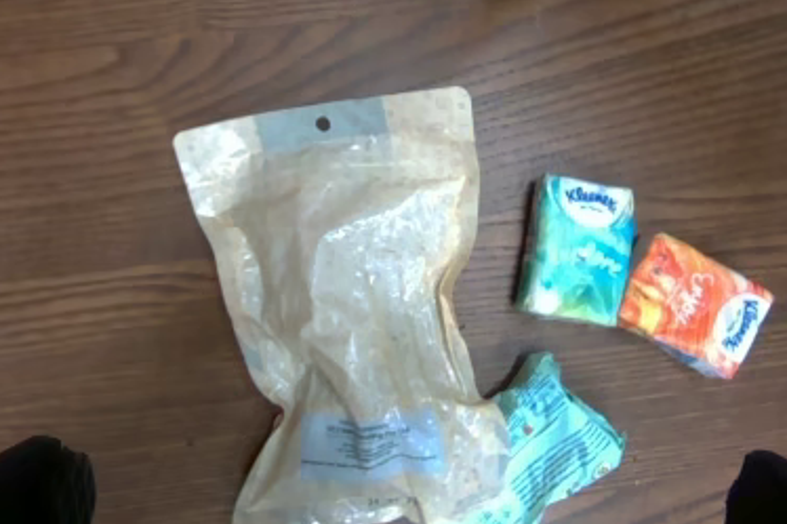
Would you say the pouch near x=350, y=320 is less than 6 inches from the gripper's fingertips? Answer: No.
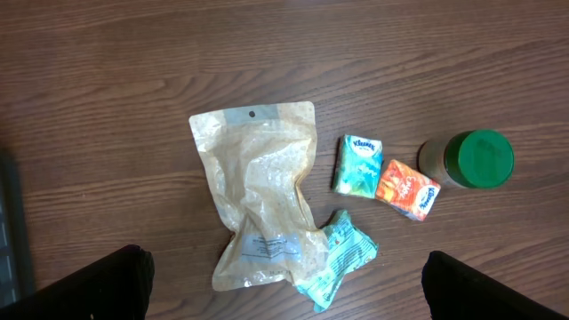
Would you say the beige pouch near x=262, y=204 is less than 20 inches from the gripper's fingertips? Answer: Yes.
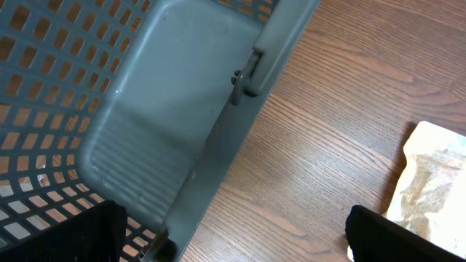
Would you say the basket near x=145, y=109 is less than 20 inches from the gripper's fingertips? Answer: Yes.
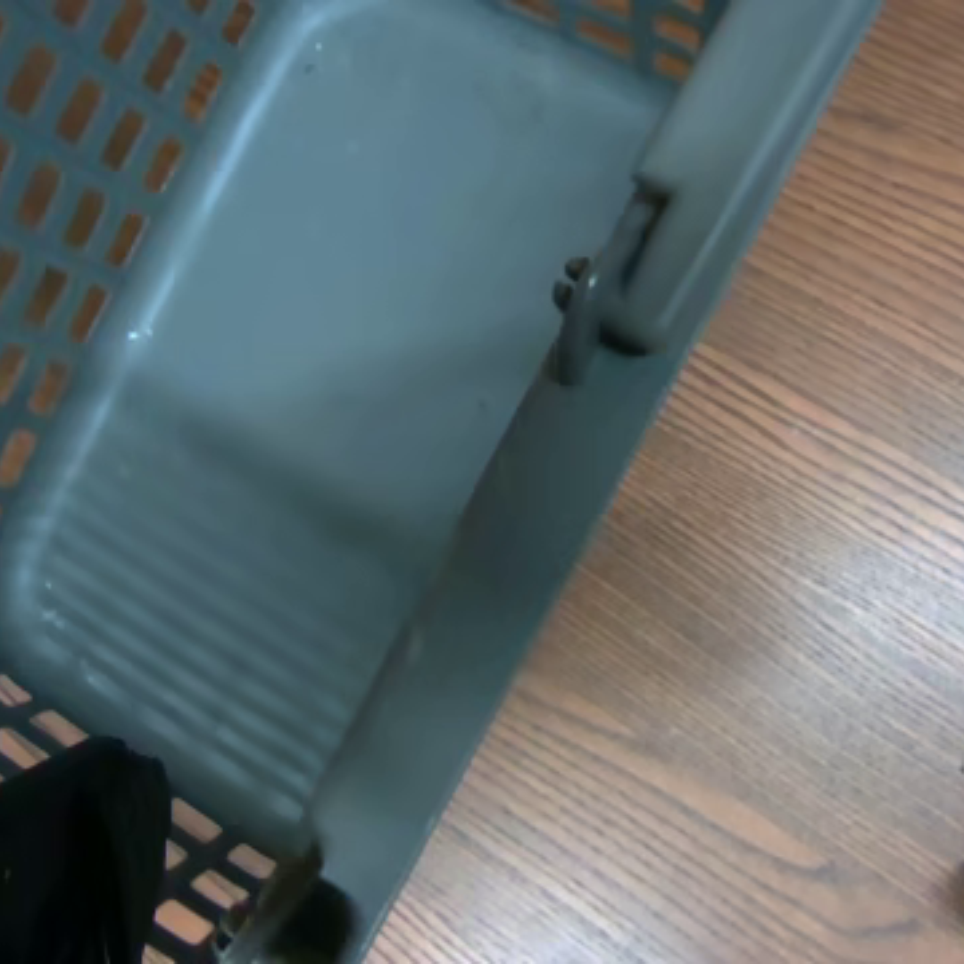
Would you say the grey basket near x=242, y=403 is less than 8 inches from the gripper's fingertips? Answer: No.
